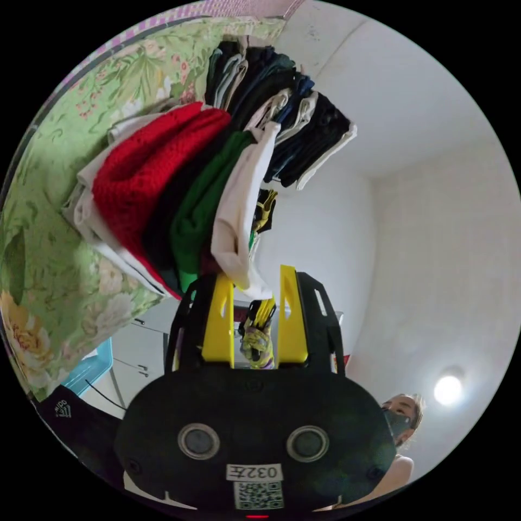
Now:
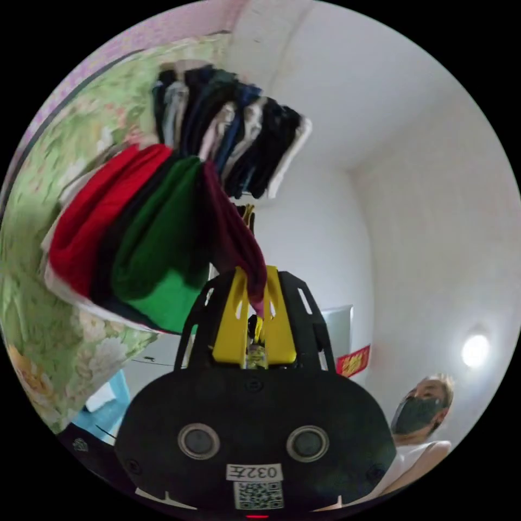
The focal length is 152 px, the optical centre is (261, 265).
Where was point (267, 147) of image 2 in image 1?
[310, 141]
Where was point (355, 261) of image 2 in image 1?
[358, 270]
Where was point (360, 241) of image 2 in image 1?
[366, 252]
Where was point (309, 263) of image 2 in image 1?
[313, 261]
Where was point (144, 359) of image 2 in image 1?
[134, 320]
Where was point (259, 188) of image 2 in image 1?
[291, 177]
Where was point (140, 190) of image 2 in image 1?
[204, 148]
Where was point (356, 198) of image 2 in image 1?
[373, 210]
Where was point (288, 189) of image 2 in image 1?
[310, 184]
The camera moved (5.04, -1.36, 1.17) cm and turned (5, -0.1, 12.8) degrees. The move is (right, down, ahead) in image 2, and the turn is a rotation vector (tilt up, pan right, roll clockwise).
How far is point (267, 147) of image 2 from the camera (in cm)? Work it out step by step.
Same point in image 1: (310, 141)
Lens distortion: too large to triangulate
Depth ≈ 38.3 cm
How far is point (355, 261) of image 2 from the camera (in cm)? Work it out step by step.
Same point in image 1: (358, 270)
Lens distortion: too large to triangulate
Depth ≈ 180.0 cm
